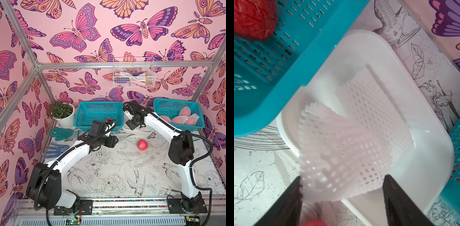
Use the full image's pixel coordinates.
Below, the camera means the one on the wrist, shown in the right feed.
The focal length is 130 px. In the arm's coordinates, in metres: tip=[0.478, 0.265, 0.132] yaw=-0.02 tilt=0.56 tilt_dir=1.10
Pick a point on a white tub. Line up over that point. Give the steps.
White tub: at (429, 156)
Where the gripper would land: (325, 146)
Offset right in the image ≈ 0.168 m
Offset up in the image ≈ -0.016 m
Image right, in the arm's axes = (cos(yaw), sin(yaw)) = (cos(-0.02), sin(-0.02)) = (1.000, -0.020)
Image up, in the arm's axes = (-sin(yaw), cos(yaw)) = (0.020, 1.000)
Move = offset right × image right + offset up × image up = 0.168 × (1.000, -0.020) + (-0.016) × (0.020, 1.000) = (0.168, -0.019) m
Target = tip + move = (0.478, 0.265) + (0.168, -0.019) = (0.646, 0.246) m
Distance to move = √(0.168² + (-0.019)²) = 0.169 m
Lined up to begin with (within 0.02 m)? 0.169 ≥ 0.02, so no
